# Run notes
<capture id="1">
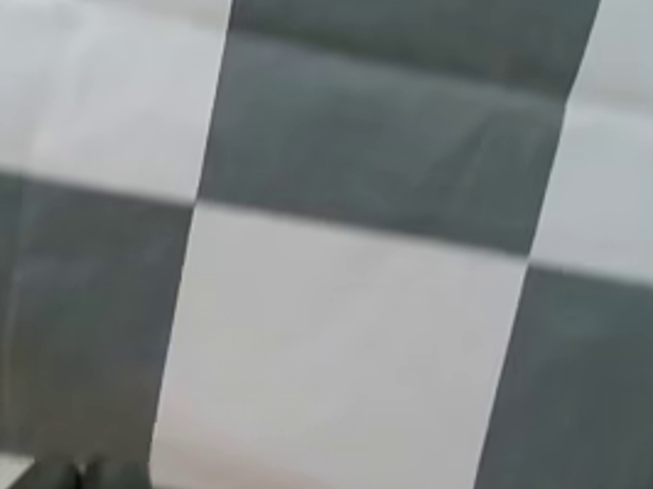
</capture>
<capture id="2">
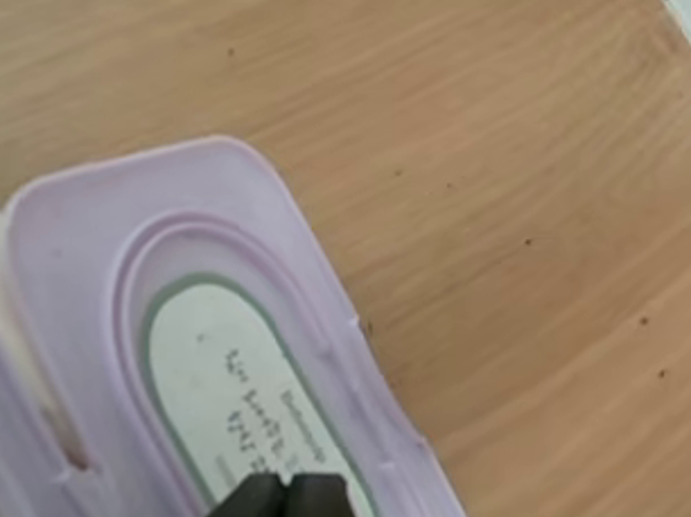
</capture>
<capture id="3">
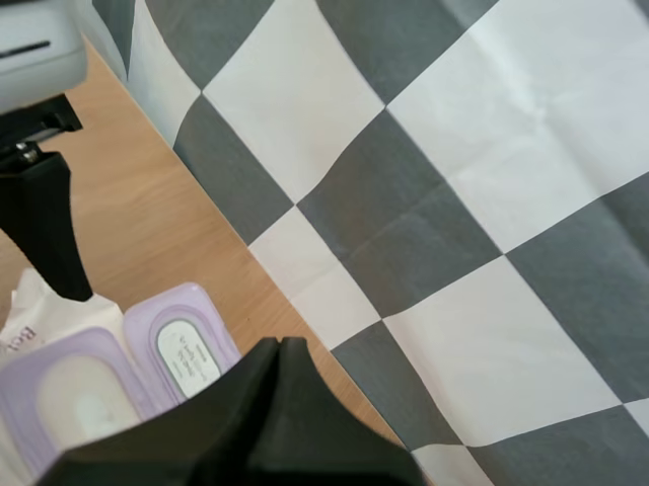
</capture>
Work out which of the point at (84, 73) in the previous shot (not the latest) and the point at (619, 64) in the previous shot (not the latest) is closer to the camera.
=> Closer: the point at (84, 73) in the previous shot (not the latest)
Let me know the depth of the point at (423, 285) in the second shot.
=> Looks like 16.8 centimetres.
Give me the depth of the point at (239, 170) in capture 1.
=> 42.8 centimetres.
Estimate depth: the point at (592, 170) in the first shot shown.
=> Approximately 44.7 centimetres.
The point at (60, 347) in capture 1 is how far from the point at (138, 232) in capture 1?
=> Somewhere around 6.8 centimetres.
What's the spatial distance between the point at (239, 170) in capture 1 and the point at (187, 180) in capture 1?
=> Looks like 2.4 centimetres.
